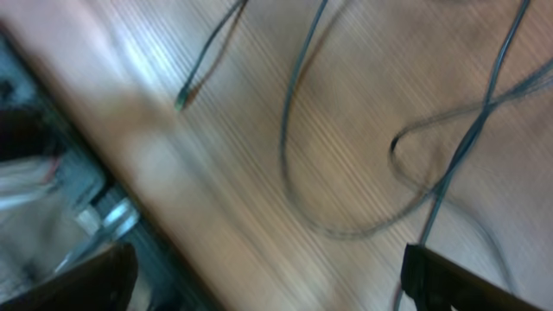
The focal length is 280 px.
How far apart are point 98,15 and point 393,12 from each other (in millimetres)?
285

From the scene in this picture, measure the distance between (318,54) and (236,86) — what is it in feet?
0.26

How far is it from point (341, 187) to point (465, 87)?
123 mm

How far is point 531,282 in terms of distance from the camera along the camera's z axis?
0.728 feet

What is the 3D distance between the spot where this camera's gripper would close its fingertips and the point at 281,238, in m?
0.19

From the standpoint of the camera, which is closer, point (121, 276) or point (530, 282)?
point (121, 276)

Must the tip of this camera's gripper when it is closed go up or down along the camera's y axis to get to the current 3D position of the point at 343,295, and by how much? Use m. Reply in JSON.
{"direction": "down", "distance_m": 0.103}

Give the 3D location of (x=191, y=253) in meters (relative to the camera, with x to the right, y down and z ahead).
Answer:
(-0.095, 0.114, 0.321)

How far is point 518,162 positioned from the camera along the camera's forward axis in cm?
20.7

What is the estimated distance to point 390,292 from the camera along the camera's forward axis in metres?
0.26

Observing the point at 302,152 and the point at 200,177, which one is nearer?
the point at 302,152

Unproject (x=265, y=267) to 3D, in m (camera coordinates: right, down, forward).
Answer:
(-0.008, 0.119, 0.295)

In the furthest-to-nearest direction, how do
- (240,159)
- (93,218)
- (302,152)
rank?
(93,218)
(240,159)
(302,152)

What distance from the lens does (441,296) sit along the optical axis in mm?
77

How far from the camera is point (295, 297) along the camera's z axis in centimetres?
29.1

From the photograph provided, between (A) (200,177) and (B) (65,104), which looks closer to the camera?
(A) (200,177)

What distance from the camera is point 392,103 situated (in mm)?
224

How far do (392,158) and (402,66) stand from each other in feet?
0.24

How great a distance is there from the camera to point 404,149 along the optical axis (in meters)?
0.23

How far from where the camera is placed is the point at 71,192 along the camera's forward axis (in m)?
0.31

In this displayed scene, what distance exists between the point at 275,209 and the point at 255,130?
79 millimetres

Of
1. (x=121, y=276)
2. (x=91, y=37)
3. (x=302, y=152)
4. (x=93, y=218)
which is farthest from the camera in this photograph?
(x=93, y=218)

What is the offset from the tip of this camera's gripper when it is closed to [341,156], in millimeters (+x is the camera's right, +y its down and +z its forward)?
(60, -33, 151)

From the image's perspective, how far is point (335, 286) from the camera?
0.28m

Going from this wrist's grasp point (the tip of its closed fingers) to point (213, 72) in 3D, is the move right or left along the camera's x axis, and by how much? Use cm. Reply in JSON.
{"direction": "left", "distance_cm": 5.6}

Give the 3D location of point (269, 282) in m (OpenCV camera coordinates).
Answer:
(-0.005, 0.136, 0.297)

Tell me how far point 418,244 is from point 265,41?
221mm
